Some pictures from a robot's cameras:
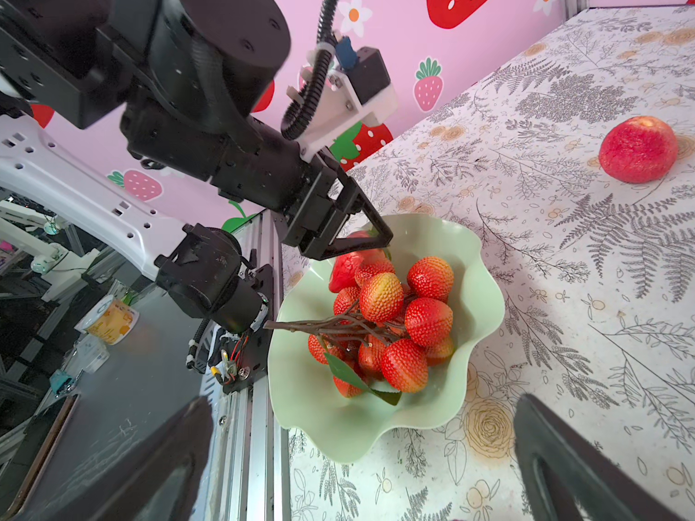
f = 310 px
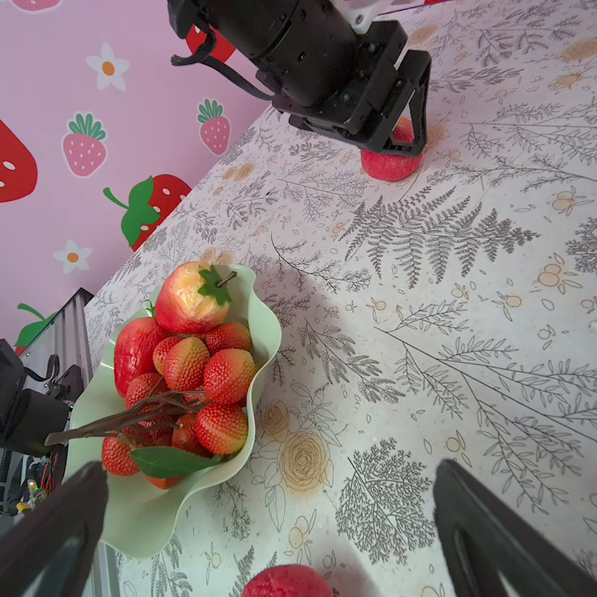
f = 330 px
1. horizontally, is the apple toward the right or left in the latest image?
left
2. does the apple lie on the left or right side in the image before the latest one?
right
